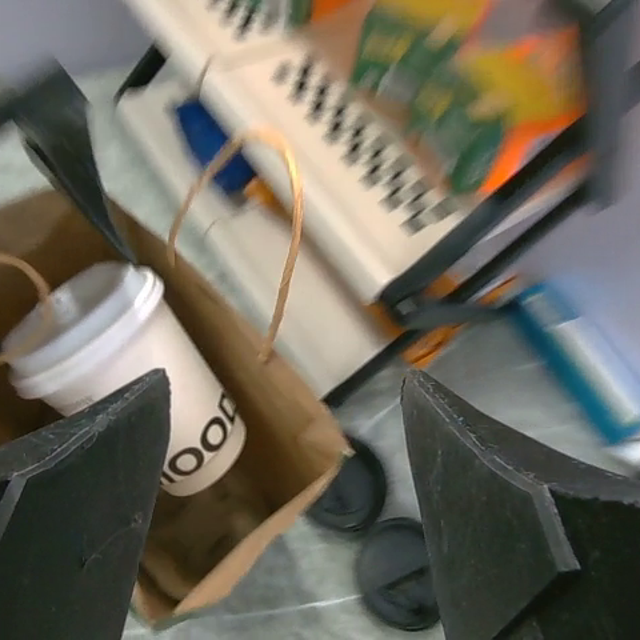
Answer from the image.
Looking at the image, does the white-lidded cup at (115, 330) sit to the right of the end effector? no
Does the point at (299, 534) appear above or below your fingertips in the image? below
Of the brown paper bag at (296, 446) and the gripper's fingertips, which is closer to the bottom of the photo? the brown paper bag at (296, 446)
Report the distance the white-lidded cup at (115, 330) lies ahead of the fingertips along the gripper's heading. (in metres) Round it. 0.07 metres
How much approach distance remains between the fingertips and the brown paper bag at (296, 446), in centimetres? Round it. 5 centimetres
